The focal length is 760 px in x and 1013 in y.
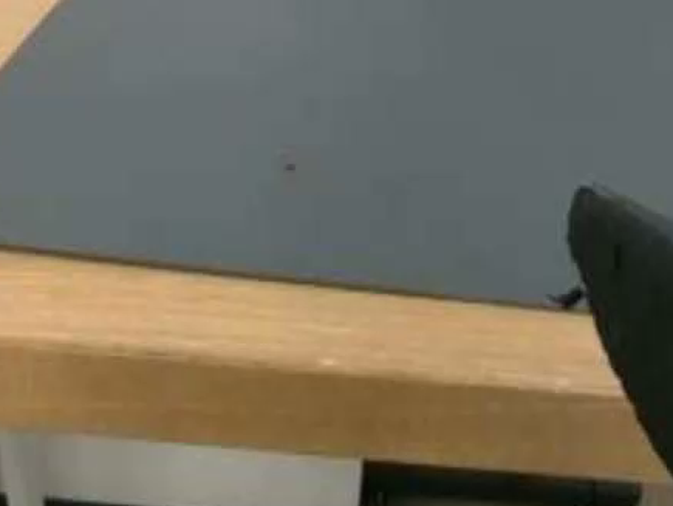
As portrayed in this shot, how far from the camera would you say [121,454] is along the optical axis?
42.85 inches

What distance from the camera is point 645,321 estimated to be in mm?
116

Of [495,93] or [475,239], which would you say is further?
[495,93]

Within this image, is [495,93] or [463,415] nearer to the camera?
[463,415]

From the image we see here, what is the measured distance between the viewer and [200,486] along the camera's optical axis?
1.11 metres

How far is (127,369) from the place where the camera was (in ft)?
0.68

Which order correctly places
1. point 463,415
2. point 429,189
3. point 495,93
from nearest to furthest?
point 463,415 < point 429,189 < point 495,93

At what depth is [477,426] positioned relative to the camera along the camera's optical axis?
22.0 centimetres

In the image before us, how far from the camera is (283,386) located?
21.2 cm

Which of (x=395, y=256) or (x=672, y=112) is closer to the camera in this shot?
(x=395, y=256)

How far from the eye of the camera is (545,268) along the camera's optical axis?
0.25 meters

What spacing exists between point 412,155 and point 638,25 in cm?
19.8

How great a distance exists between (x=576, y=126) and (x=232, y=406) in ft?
0.60

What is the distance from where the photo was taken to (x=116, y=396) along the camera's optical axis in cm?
21.1

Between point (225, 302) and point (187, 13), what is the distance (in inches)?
8.05

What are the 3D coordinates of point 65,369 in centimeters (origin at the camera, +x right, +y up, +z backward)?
(-7.7, -2.5, -20.6)

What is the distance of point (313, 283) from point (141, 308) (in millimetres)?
52

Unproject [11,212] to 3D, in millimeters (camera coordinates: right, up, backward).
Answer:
(-107, 10, -236)

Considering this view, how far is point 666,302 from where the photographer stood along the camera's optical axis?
0.11 m

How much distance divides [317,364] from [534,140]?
14.2 cm

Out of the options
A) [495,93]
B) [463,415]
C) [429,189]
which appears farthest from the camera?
[495,93]

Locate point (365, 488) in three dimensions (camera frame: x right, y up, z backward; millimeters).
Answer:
(39, -271, -1193)

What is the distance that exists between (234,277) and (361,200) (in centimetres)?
5.7
